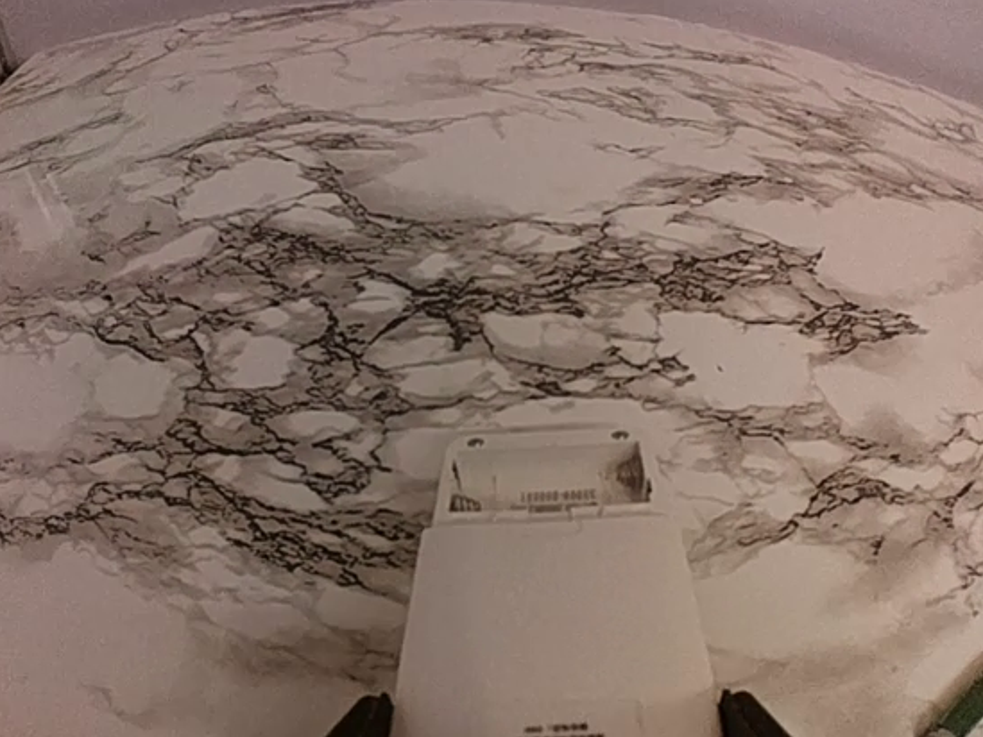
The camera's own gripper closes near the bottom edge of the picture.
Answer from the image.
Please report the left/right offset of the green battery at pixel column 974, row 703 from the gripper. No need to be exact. 12 centimeters right.
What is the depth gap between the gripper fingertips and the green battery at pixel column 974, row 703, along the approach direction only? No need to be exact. 2 centimeters.
